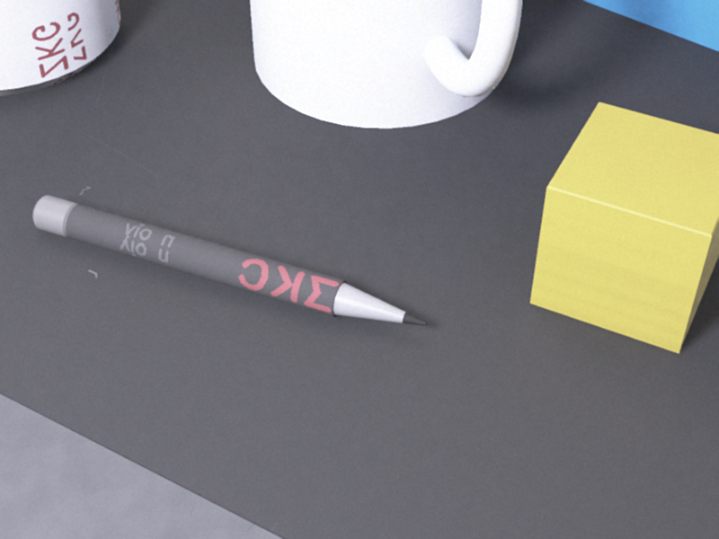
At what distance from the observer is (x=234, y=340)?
11.02 inches

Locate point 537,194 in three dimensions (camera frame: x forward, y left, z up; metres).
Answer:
(0.321, -0.050, 0.021)

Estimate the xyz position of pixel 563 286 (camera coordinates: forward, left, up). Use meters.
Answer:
(0.280, -0.050, -0.004)

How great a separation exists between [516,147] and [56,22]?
0.143 metres

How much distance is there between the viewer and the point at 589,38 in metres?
0.381

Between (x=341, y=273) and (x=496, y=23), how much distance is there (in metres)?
0.075

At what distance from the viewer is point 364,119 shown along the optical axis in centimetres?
34.3

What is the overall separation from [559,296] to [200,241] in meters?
0.092

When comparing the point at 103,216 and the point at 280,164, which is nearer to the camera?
the point at 103,216

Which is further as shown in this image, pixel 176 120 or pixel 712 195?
pixel 176 120

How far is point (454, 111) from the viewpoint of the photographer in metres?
0.348

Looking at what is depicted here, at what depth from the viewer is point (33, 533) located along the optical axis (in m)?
1.274

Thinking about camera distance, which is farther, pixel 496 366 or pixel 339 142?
pixel 339 142

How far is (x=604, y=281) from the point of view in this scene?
0.273 m

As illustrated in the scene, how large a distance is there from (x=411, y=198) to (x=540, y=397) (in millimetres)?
78

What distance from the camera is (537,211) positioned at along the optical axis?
316 mm

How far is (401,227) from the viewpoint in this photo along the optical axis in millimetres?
311
